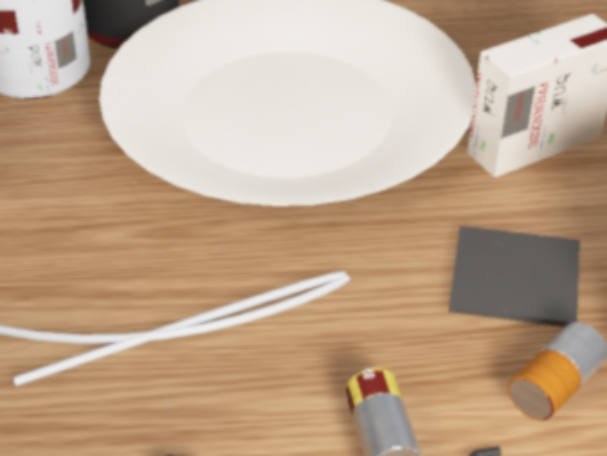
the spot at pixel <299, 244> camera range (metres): 0.704
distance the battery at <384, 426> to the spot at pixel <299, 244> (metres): 0.162
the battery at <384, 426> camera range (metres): 0.571
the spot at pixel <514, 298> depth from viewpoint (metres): 0.666
